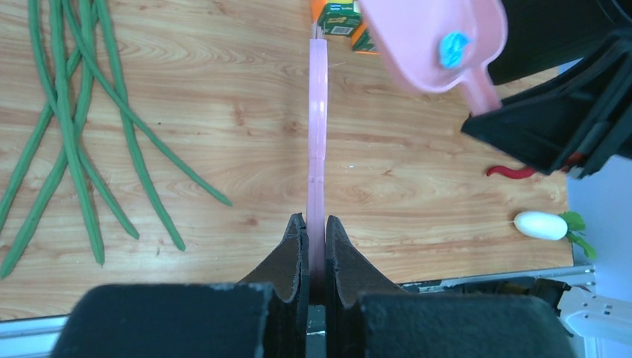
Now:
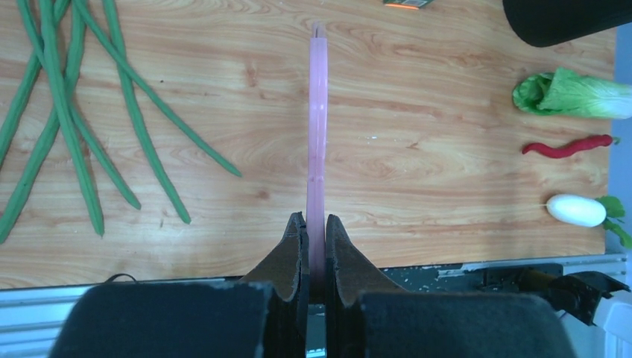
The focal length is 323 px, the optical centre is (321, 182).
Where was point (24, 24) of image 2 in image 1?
[41, 79]
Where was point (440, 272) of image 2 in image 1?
[420, 289]
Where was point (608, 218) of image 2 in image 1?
[570, 232]
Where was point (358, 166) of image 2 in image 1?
[338, 193]
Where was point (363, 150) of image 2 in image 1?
[342, 178]
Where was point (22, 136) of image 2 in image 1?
[32, 175]
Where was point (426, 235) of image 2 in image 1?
[405, 254]
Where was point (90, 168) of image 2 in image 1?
[93, 202]
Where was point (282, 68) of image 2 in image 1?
[266, 109]
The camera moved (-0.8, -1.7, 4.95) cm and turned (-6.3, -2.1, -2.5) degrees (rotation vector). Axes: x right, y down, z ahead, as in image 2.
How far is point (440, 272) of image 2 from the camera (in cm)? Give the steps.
Match in image 1: (420, 289)
Lens distortion: small
Corrected for the turn = (420, 289) rotated by (6.3, 2.1, 2.5) degrees = (426, 256)
Shift in y = 256 − 272 = -16 px
Pixels from centre = 256 − 182 = 74 px
Depth = (focal length × move down − pixels from centre × move ahead) ÷ shift = (323 × (-1.7) − 74 × 4.95) ÷ (-16) = (-549.1 − 366.3) ÷ (-16) = -915.4 ÷ (-16) = 57.2 cm
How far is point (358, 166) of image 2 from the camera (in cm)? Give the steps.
Match in image 1: (338, 193)
Lens distortion: small
Corrected for the turn = (338, 193) rotated by (6.3, 2.1, 2.5) degrees = (350, 158)
Shift in x = 350 − 358 = -8 px, too small to triangulate
Depth by eye ≈ 51.2 cm
